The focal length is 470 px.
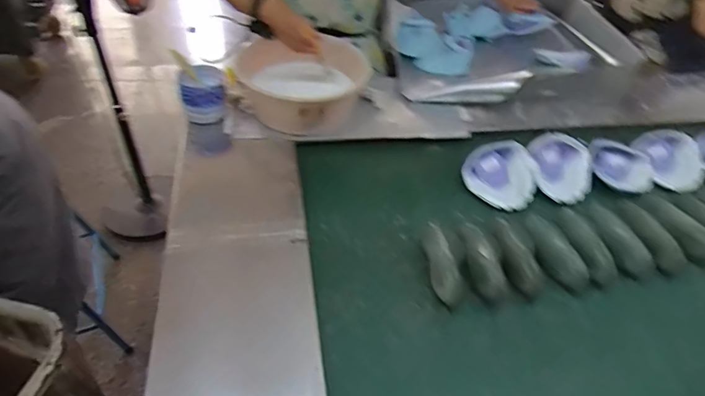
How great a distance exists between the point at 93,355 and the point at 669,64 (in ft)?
6.605

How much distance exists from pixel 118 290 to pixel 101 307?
99 millimetres

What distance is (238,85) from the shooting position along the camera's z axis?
1162 millimetres

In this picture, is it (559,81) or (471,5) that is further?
(471,5)

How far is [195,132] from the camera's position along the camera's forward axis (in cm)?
114.1

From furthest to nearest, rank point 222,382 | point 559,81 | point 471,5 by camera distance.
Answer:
point 471,5 > point 559,81 > point 222,382

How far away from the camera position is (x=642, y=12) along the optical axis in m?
1.387

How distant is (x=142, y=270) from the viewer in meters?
1.744

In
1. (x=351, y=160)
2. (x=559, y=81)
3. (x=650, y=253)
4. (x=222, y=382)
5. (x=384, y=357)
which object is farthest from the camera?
(x=559, y=81)

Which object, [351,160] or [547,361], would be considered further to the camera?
[351,160]

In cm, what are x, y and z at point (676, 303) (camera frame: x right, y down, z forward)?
(59.5, 19.4, 84.9)

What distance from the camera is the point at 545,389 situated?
743 millimetres

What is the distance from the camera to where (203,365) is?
2.203ft

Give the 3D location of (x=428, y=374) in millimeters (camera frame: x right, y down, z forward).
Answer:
(120, 277, 749)

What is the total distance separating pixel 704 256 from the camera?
90.6 cm

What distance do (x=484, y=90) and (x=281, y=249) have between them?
71.3 centimetres

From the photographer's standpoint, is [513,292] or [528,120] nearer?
[513,292]

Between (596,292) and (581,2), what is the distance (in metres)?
0.973

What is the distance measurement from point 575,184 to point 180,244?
0.836 meters

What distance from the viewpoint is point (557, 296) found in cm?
84.0

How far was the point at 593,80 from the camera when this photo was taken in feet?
4.194

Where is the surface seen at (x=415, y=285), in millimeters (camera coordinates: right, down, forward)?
(116, 160, 871)

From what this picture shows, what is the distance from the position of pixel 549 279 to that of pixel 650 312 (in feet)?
0.612
